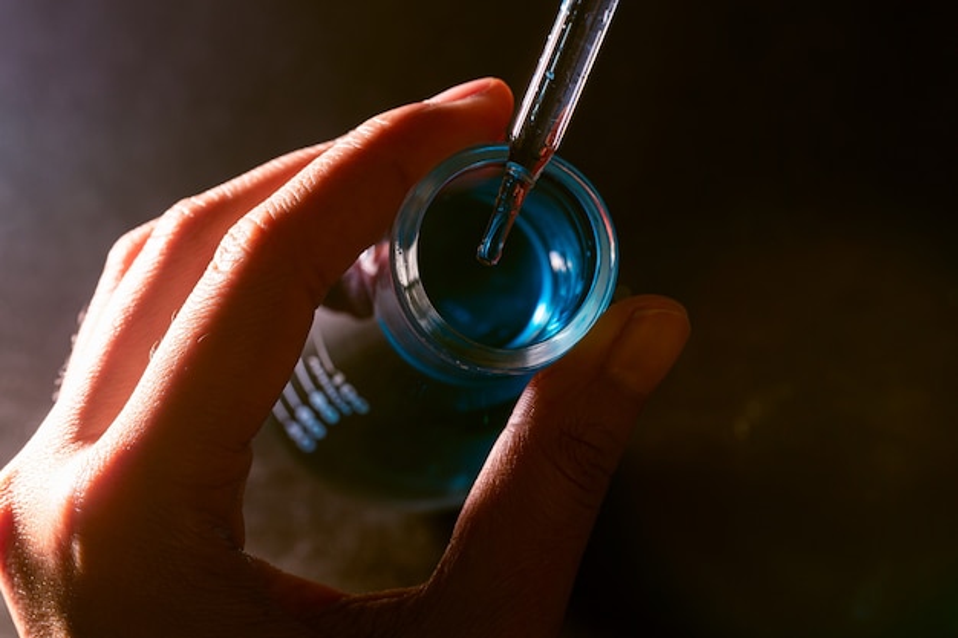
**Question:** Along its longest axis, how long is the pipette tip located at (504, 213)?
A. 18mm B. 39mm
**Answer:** A

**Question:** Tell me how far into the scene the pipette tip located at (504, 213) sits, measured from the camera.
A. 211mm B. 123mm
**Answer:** A

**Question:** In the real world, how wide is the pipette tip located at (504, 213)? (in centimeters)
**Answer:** 0.4cm

